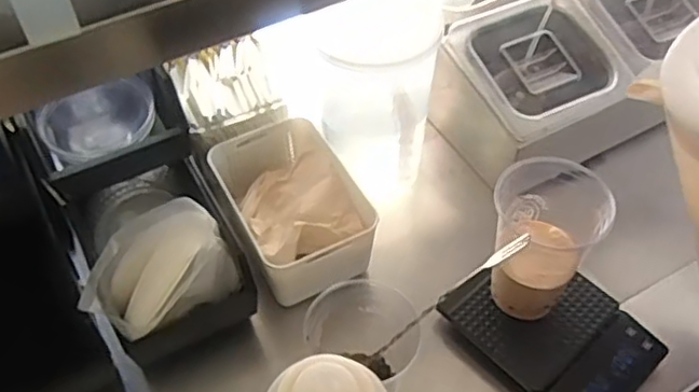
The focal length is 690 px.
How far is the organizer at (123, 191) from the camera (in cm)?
63.3
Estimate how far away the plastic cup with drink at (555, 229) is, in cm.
62.9
